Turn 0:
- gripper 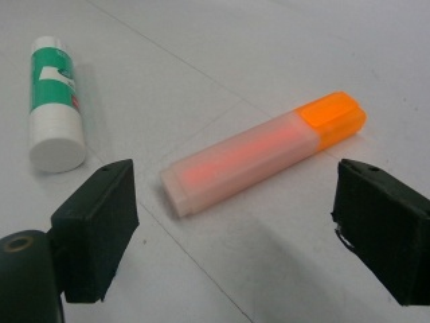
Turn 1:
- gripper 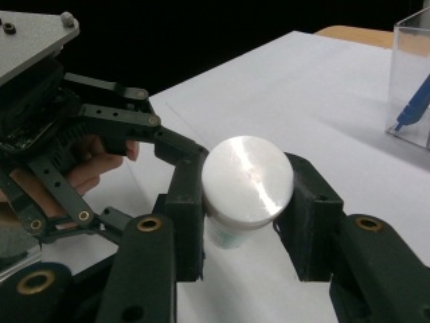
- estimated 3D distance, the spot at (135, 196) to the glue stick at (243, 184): 9.4 inches
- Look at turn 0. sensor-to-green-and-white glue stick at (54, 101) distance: 5.9 inches
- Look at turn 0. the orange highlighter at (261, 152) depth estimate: 5.7 inches
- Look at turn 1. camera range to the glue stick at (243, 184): 3.4 inches
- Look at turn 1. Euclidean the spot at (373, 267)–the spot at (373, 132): 10.4 inches
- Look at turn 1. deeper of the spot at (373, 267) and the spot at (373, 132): The spot at (373, 132)
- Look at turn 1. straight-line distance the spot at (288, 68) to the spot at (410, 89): 9.2 inches
